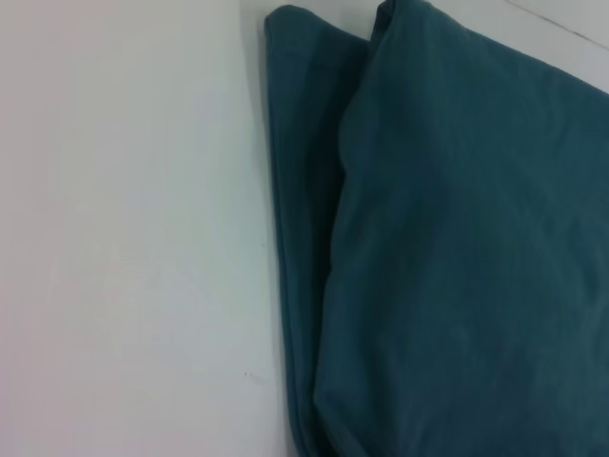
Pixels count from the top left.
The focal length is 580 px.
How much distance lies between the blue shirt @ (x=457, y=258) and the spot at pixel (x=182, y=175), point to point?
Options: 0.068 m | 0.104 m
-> 0.104 m
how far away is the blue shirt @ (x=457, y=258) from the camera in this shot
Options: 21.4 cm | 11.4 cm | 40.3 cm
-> 21.4 cm
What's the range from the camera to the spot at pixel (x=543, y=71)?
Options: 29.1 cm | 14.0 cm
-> 29.1 cm
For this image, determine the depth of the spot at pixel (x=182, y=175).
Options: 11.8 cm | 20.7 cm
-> 20.7 cm
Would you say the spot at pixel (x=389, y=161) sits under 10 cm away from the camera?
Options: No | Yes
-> No
